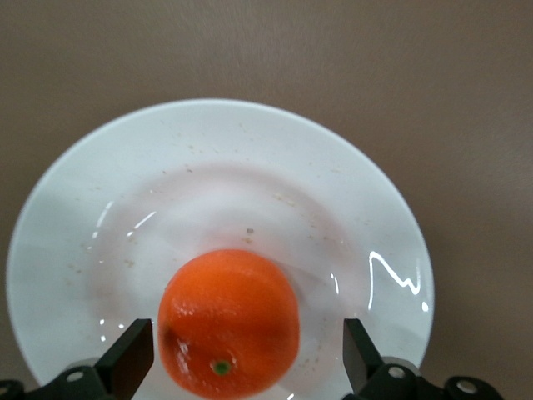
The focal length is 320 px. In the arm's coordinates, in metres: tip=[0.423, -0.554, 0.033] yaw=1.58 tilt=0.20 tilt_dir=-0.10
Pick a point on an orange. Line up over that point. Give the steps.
Orange: pixel (229, 321)
Spot straight below the gripper: (248, 325)
Offset right in the picture: about -0.007 m
Offset up in the picture: about 0.013 m
Picture right, in the arm's axes = (cos(yaw), sin(yaw)) = (cos(1.58), sin(1.58)) = (-0.009, 1.000)
Picture up, in the arm's axes = (-sin(yaw), cos(yaw)) = (-1.000, -0.009)
Move = offset right * picture right + offset up * picture up = -0.007 * (-0.009, 1.000) + 0.013 * (-1.000, -0.009) = (-0.013, -0.007) m
Target = tip + move = (0.423, -0.554) + (-0.013, -0.007) = (0.410, -0.561) m
Length of the move = sqrt((-0.013)^2 + (-0.007)^2) = 0.015 m
Lined up to begin with (within 0.02 m)? 0.015 < 0.02, so yes
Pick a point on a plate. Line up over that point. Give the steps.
Plate: pixel (76, 217)
Spot straight below the gripper: (248, 325)
Offset right in the picture: about -0.093 m
Offset up in the picture: about 0.053 m
Picture right, in the arm's axes = (cos(yaw), sin(yaw)) = (cos(1.58), sin(1.58)) = (-0.009, 1.000)
Picture up, in the arm's axes = (-sin(yaw), cos(yaw)) = (-1.000, -0.009)
Move = offset right * picture right + offset up * picture up = -0.093 * (-0.009, 1.000) + 0.053 * (-1.000, -0.009) = (-0.052, -0.093) m
Target = tip + move = (0.423, -0.554) + (-0.052, -0.093) = (0.371, -0.647) m
Length of the move = sqrt((-0.052)^2 + (-0.093)^2) = 0.107 m
Lined up to begin with (within 0.02 m)? 0.107 >= 0.02, so no
